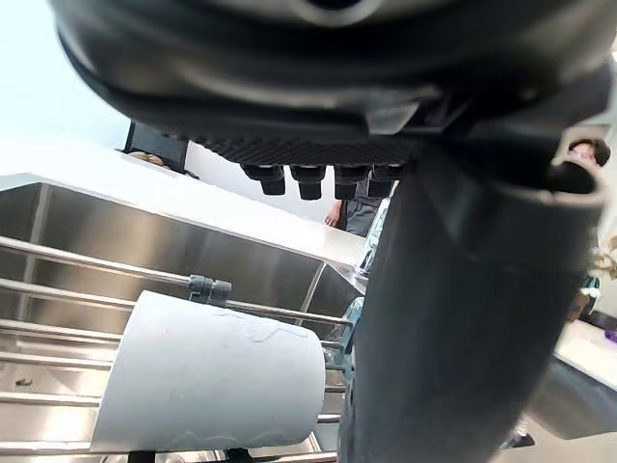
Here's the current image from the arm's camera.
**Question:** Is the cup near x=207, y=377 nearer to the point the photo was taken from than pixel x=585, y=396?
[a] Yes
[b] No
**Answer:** a

